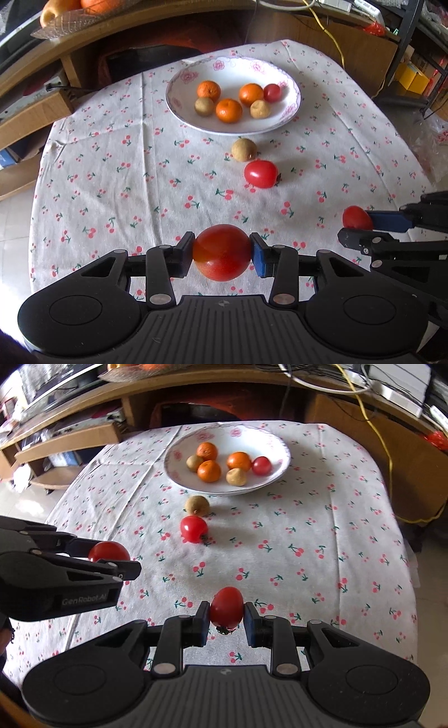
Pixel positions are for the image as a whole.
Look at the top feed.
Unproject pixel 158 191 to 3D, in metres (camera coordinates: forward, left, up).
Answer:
(0.224, 0.071, -0.003)

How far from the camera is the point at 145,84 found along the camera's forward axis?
31.9 cm

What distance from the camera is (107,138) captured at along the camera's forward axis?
25.9 centimetres

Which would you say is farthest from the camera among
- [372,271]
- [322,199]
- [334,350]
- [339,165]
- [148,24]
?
[148,24]

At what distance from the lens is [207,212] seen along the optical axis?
213 mm

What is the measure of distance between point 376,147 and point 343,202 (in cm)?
12.7

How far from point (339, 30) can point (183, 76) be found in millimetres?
392

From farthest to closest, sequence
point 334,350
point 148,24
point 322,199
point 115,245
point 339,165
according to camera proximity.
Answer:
point 148,24 > point 339,165 > point 322,199 > point 115,245 > point 334,350

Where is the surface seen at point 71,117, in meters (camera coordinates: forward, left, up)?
(0.292, 0.279, 0.131)

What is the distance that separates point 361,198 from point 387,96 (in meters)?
0.760

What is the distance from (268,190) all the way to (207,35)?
384mm

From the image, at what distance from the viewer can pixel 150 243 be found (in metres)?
0.196

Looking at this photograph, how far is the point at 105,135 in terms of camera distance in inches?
10.27

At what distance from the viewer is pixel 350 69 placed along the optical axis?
16.60 inches

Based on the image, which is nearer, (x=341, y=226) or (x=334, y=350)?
(x=334, y=350)

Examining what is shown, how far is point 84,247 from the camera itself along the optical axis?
18.8cm

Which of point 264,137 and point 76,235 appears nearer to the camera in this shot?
point 76,235

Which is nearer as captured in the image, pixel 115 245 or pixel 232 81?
pixel 115 245

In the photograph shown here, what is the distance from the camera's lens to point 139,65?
379 millimetres

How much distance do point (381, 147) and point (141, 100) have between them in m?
0.388

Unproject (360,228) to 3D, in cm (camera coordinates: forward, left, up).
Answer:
(15.0, -11.7, -3.4)

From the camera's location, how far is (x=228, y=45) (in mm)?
437

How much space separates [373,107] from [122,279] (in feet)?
1.411
